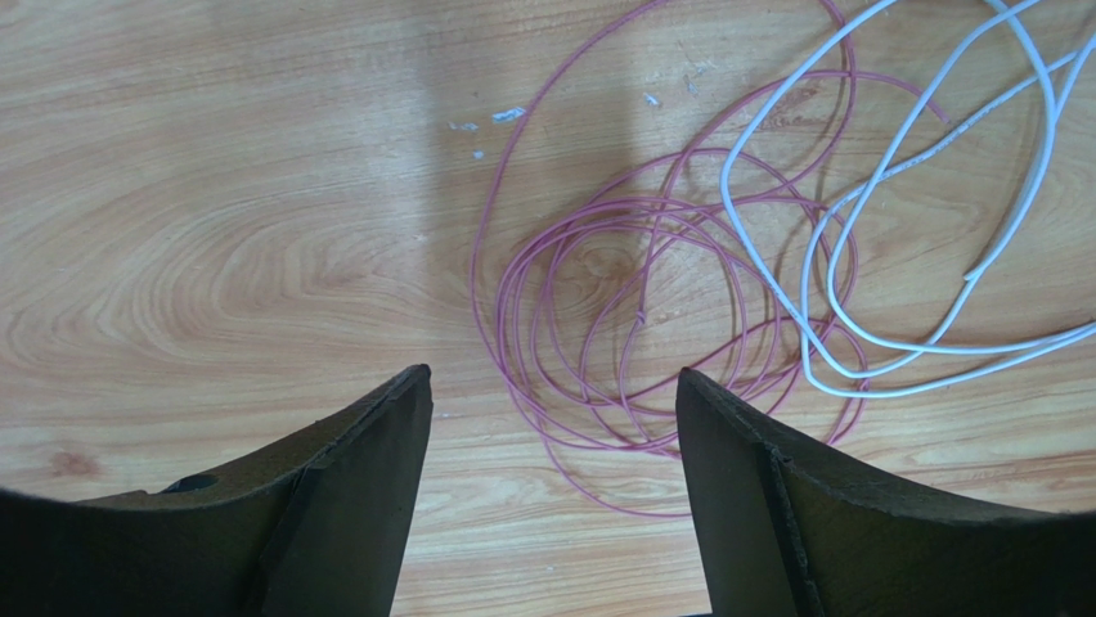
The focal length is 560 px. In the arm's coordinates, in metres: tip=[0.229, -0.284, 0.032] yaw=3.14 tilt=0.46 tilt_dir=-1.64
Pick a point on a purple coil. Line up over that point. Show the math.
Purple coil: at (637, 309)
Spot straight below the gripper: (550, 332)
Error right in the picture ≈ 0.027 m
Error up in the picture ≈ 0.008 m
Picture right, in the arm's axes = (cos(yaw), sin(yaw)) = (cos(3.14), sin(3.14)) = (-1.000, 0.002)
Picture up, in the arm's axes = (-sin(yaw), cos(yaw)) = (-0.002, -1.000)
Move = error right * picture right + error up * picture up = 0.027 * (-1.000, 0.002) + 0.008 * (-0.002, -1.000) = (-0.027, -0.008) m
Goal = tip + move = (0.229, -0.284) + (-0.027, -0.008) = (0.202, -0.292) m
Length of the move = sqrt((-0.027)^2 + (-0.008)^2) = 0.028 m
Lined up before the move (within 0.02 m)? 0.028 >= 0.02, so no
